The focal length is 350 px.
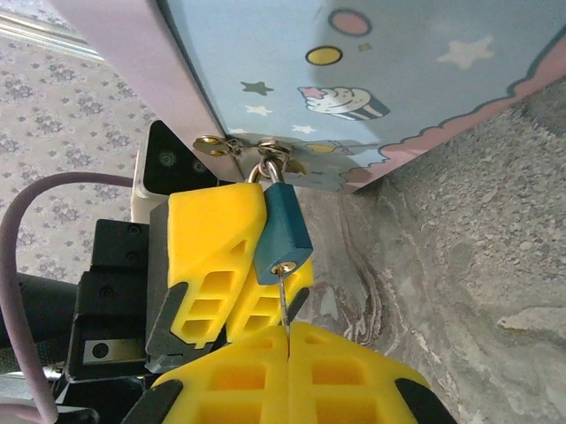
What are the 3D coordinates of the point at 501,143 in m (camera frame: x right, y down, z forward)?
(0.070, -0.022, 0.111)

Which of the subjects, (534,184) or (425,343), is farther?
(425,343)

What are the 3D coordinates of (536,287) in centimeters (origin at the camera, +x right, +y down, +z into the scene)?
(6.9, 2.1, 9.4)

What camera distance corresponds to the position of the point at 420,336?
0.13 metres

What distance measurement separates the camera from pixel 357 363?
0.07m

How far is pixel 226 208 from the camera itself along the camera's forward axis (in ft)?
0.34

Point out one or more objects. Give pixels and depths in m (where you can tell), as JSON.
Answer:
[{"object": "key", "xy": [283, 302]}, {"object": "tin", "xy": [424, 80]}, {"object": "padlock", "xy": [283, 232], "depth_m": 0.097}]

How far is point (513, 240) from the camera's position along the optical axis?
10.2 centimetres

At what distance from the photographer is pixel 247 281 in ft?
0.38

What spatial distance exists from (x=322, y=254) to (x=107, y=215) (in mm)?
617

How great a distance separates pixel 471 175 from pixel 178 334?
0.379 feet

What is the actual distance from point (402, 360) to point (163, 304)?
0.315ft

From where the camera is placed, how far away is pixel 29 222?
2.151ft

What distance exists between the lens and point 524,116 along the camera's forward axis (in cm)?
10.5

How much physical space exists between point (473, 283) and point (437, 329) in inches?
0.92

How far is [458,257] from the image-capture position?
4.73 inches

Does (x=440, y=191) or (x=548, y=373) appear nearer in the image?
(x=548, y=373)

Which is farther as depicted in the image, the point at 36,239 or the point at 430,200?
the point at 36,239
